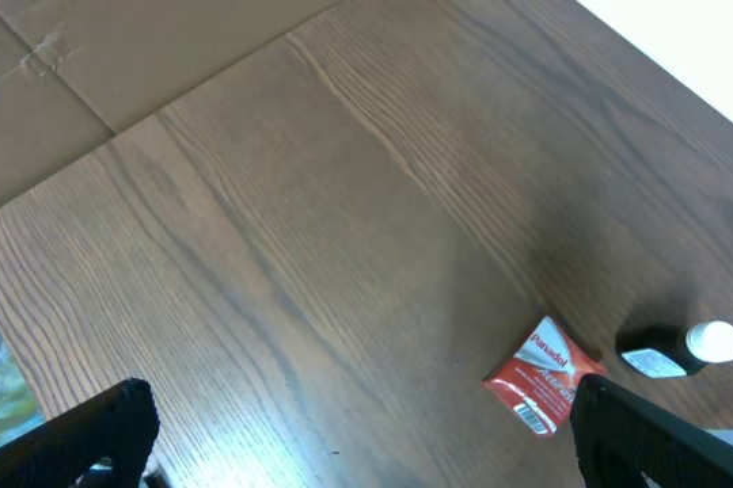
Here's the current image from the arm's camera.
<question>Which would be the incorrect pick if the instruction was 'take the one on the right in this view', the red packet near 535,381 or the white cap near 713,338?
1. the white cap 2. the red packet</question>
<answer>2</answer>
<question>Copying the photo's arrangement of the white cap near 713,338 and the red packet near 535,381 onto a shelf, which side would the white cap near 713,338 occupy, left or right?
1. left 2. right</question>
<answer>2</answer>
